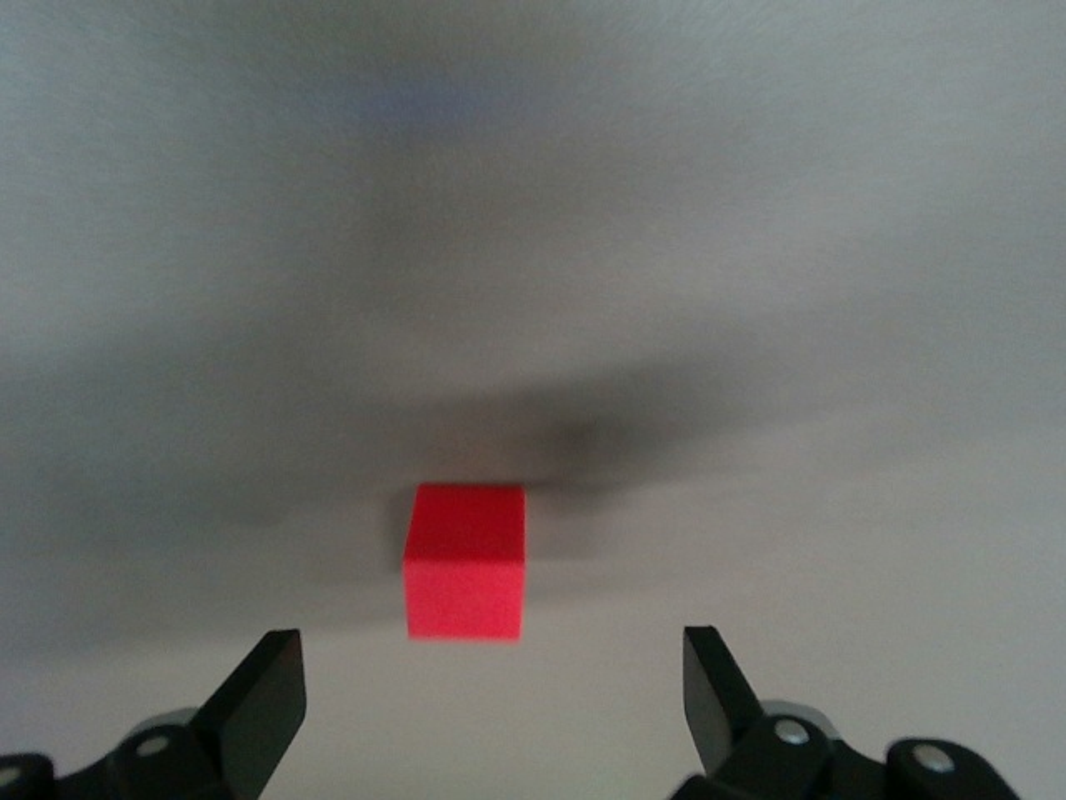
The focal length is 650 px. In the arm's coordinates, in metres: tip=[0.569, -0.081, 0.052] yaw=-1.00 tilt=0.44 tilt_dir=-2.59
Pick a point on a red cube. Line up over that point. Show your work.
Red cube: at (467, 564)
Where the gripper would land: (500, 536)
Offset right in the image ≈ -0.009 m
Offset up in the image ≈ -0.003 m
Image right, in the arm's axes = (cos(yaw), sin(yaw)) = (cos(-1.00), sin(-1.00)) = (0.540, -0.841)
Image up, in the arm's axes = (-sin(yaw), cos(yaw)) = (0.841, 0.540)
Move = offset right * image right + offset up * image up = -0.009 * (0.540, -0.841) + (-0.003) * (0.841, 0.540) = (-0.007, 0.006) m
Target = tip + move = (0.569, -0.081) + (-0.007, 0.006) = (0.562, -0.075) m
Distance to move = sqrt((-0.007)^2 + 0.006^2) = 0.009 m
Already lined up (within 0.02 m)? 0.009 < 0.02, so yes
